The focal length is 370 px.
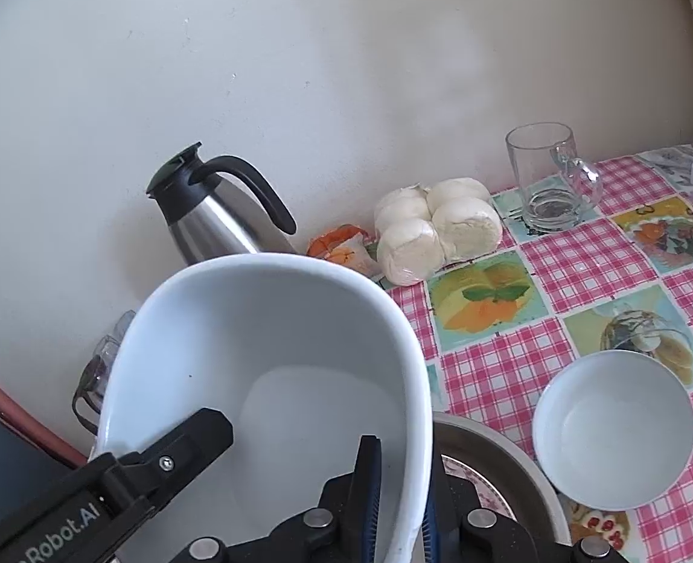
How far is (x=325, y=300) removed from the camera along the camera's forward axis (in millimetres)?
114

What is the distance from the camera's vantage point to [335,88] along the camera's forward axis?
1.534ft

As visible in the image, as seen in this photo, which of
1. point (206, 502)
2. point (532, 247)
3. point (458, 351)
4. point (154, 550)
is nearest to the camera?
point (154, 550)

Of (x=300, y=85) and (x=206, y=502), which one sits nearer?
(x=206, y=502)

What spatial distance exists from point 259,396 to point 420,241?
0.969 ft

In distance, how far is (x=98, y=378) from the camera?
0.568 metres

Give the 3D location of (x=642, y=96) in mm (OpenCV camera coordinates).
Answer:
(447, -330, 401)

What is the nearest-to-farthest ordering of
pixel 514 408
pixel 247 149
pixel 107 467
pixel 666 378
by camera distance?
pixel 107 467
pixel 666 378
pixel 514 408
pixel 247 149

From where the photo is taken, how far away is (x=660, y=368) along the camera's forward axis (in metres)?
0.178

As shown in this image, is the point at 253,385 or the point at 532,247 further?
the point at 532,247

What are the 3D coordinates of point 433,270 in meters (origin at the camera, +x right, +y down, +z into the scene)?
(0.101, -0.015, 0.427)

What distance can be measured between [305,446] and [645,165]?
559 millimetres

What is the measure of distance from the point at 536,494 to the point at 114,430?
21.6 centimetres

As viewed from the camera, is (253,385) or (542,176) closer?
(253,385)

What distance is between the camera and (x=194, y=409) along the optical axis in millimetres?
133

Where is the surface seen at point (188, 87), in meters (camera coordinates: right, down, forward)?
(-0.236, -0.292, 0.457)

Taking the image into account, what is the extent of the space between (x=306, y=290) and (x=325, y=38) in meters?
0.454

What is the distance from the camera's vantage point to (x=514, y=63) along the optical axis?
42.1 cm

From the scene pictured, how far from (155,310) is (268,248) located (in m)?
0.359

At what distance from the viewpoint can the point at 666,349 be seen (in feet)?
0.738

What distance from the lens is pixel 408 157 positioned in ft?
1.730

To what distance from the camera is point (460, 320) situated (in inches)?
14.35

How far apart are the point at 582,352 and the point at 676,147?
44.4 cm
